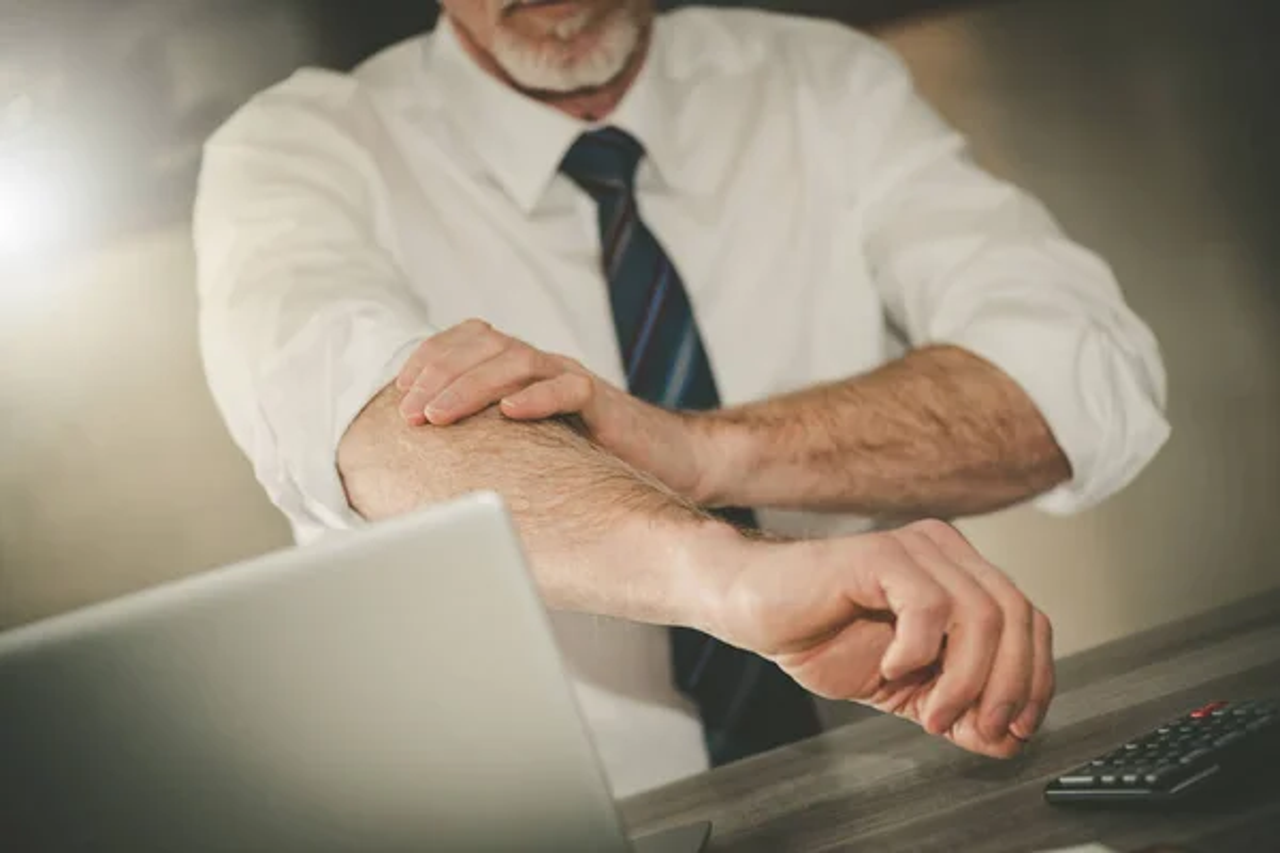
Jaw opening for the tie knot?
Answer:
0.05 m
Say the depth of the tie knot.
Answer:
1.34 m
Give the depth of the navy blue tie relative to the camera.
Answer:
1.31 m
